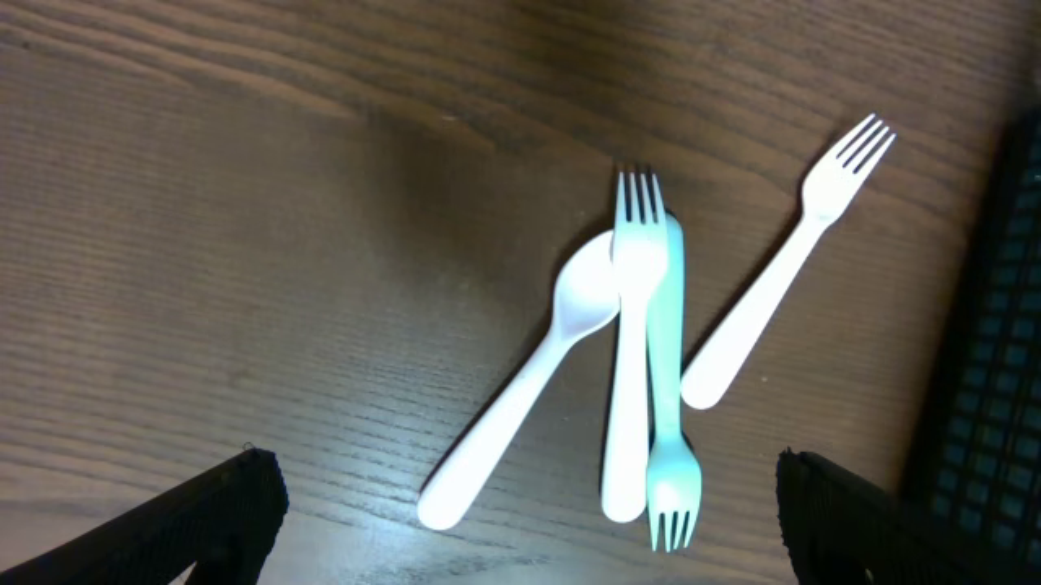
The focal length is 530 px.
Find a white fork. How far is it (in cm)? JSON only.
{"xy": [836, 177], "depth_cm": 25.3}
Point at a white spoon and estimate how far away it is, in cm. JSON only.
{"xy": [588, 290], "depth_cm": 23.8}
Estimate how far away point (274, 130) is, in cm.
23.0
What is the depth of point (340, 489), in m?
0.24
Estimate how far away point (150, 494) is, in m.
0.23
